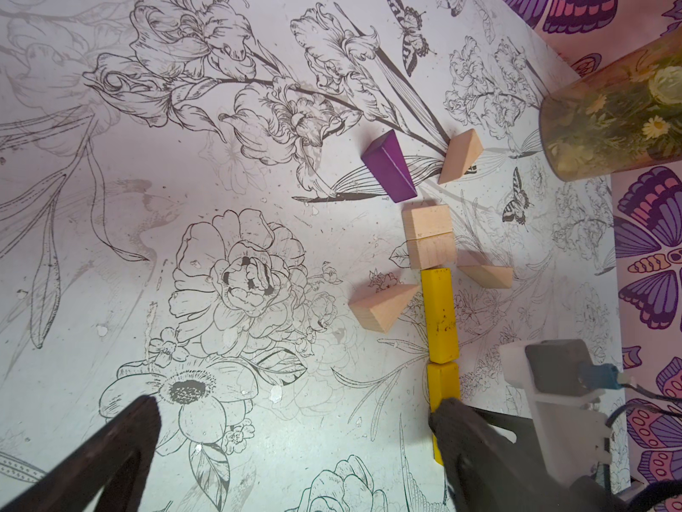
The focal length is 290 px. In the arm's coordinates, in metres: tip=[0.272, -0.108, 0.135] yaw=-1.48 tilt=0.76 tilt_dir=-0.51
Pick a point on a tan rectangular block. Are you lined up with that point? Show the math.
Tan rectangular block: at (428, 221)
Going straight down, the gripper lands at: (216, 349)
Error right in the picture ≈ 0.211 m
Error up in the picture ≈ 0.105 m
Picture right, in the arm's axes = (cos(yaw), sin(yaw)) = (cos(-1.48), sin(-1.48)) = (0.091, -0.996)
Picture up, in the arm's axes = (-sin(yaw), cos(yaw)) = (0.996, 0.091)
Move = error right × picture right + error up × picture up = 0.211 × (0.091, -0.996) + 0.105 × (0.996, 0.091) = (0.124, -0.201) m
Target = tip + move = (0.272, -0.108) + (0.124, -0.201) = (0.396, -0.309) m
Distance to move = √(0.124² + (-0.201)²) = 0.236 m
Lined up (within 0.02 m)? 0.236 ≥ 0.02, so no
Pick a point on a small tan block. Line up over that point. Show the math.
Small tan block: at (464, 150)
Going straight down, the gripper lands at: (216, 349)
Error right in the picture ≈ 0.265 m
Error up in the picture ≈ 0.186 m
Picture right, in the arm's axes = (cos(yaw), sin(yaw)) = (cos(-1.48), sin(-1.48)) = (0.091, -0.996)
Picture up, in the arm's axes = (-sin(yaw), cos(yaw)) = (0.996, 0.091)
Move = error right × picture right + error up × picture up = 0.265 × (0.091, -0.996) + 0.186 × (0.996, 0.091) = (0.209, -0.247) m
Target = tip + move = (0.272, -0.108) + (0.209, -0.247) = (0.481, -0.355) m
Distance to move = √(0.209² + (-0.247)²) = 0.324 m
Already lined up (within 0.02 m)? 0.324 ≥ 0.02, so no
